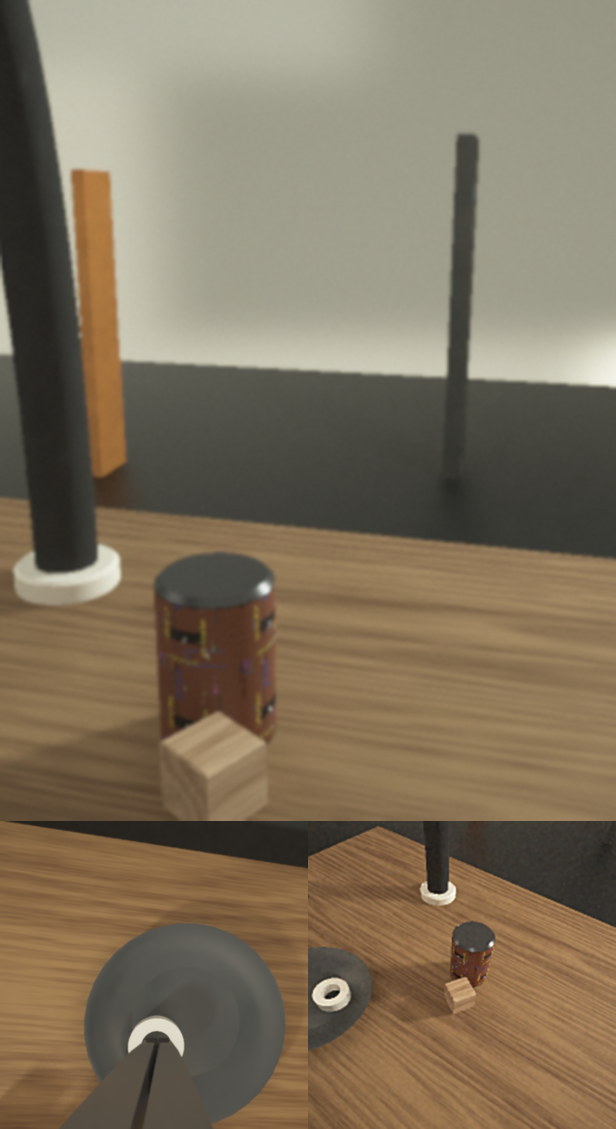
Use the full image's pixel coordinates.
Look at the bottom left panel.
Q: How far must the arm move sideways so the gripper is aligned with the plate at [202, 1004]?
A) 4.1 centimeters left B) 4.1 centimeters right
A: B) 4.1 centimeters right
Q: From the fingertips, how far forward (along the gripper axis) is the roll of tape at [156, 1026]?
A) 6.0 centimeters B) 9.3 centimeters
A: B) 9.3 centimeters
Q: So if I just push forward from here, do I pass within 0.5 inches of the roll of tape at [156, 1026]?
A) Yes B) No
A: B) No
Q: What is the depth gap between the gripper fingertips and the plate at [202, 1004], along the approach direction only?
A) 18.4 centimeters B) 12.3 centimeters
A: B) 12.3 centimeters
